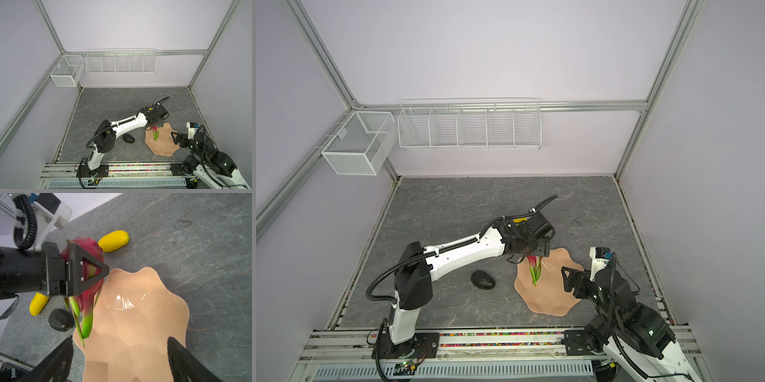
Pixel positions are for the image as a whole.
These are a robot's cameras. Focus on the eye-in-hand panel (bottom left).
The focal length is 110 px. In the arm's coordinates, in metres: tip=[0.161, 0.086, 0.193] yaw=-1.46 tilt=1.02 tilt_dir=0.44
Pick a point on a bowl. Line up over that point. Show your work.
Bowl: pixel (139, 322)
Going straight down, the gripper lands at: (155, 341)
Gap right in the picture ≈ -0.035 m
Gap up in the picture ≈ 0.039 m
Picture right, in the arm's axes = (cos(yaw), sin(yaw)) = (cos(-1.46), sin(-1.46)) = (0.111, -0.994)
Picture up, in the arm's axes = (-sin(yaw), cos(yaw)) = (0.994, 0.111)
Move = gap right * picture right + gap up * picture up = -0.035 * (0.111, -0.994) + 0.039 * (0.994, 0.111) = (0.035, 0.039) m
Target = tip + move = (0.161, 0.086) + (0.035, 0.039) = (0.196, 0.125) m
Length of the move = sqrt(0.035^2 + 0.039^2) = 0.052 m
Lined up to begin with (within 0.02 m)? 0.052 >= 0.02, so no
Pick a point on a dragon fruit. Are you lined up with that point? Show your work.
Dragon fruit: pixel (88, 295)
Going straight down, the gripper lands at: (155, 341)
Gap right in the picture ≈ -0.083 m
Gap up in the picture ≈ 0.070 m
Picture right, in the arm's axes = (cos(yaw), sin(yaw)) = (cos(-1.46), sin(-1.46)) = (0.111, -0.994)
Picture up, in the arm's axes = (-sin(yaw), cos(yaw)) = (0.994, 0.111)
Move = gap right * picture right + gap up * picture up = -0.083 * (0.111, -0.994) + 0.070 * (0.994, 0.111) = (0.060, 0.090) m
Target = tip + move = (0.161, 0.086) + (0.060, 0.090) = (0.221, 0.176) m
Length of the move = sqrt(0.060^2 + 0.090^2) = 0.108 m
Lined up (within 0.02 m)? 0.108 >= 0.02, so no
